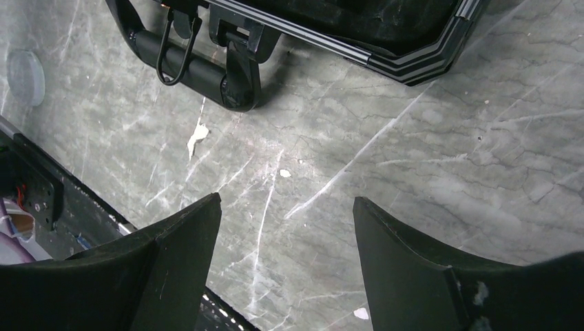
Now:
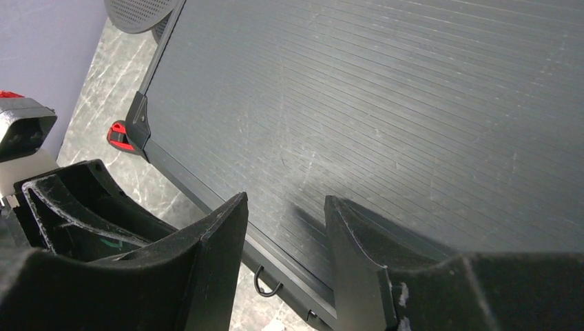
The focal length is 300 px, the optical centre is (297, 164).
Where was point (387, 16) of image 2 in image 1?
out of view
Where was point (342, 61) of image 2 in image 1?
out of view
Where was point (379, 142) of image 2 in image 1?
out of view
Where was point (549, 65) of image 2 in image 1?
out of view
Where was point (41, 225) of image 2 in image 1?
out of view
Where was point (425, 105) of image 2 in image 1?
out of view
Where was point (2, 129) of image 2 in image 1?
out of view
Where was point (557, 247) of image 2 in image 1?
out of view
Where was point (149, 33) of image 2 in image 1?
out of view
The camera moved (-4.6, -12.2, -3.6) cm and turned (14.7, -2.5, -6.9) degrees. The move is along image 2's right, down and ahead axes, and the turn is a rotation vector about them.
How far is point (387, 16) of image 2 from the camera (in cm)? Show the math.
Same point in image 1: out of view, so can't triangulate
Depth ~ 14.7 cm
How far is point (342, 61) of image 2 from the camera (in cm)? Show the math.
Same point in image 1: out of view, so can't triangulate
Depth ~ 15.7 cm
